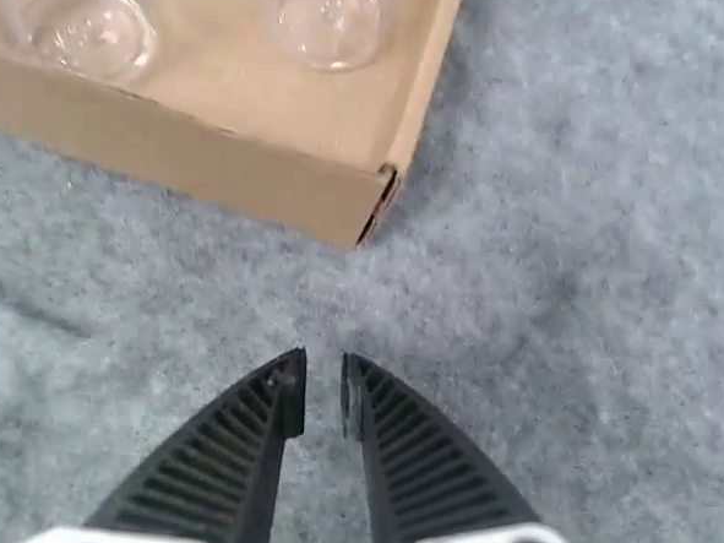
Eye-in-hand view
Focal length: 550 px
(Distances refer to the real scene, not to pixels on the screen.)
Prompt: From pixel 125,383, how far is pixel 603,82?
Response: around 0.181 metres

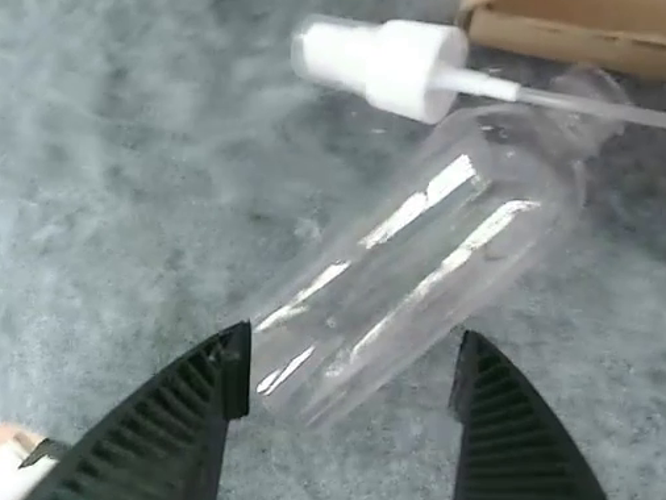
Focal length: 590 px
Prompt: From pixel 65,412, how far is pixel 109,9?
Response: around 0.144 metres

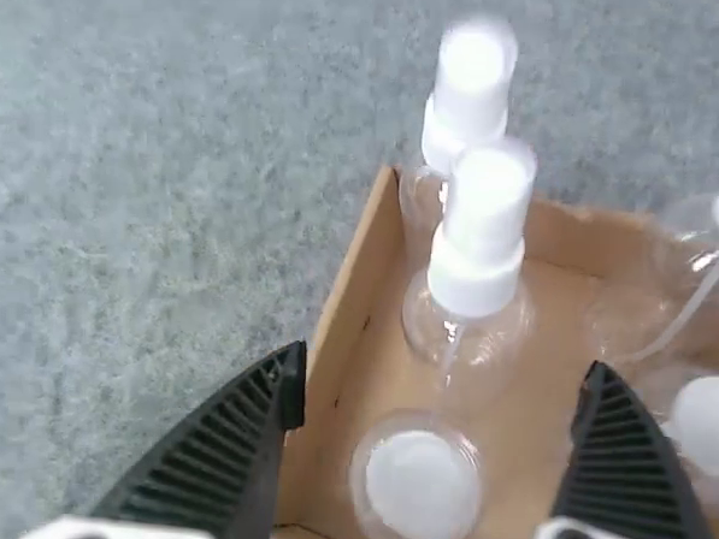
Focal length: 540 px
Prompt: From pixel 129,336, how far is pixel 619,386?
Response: around 0.288 metres

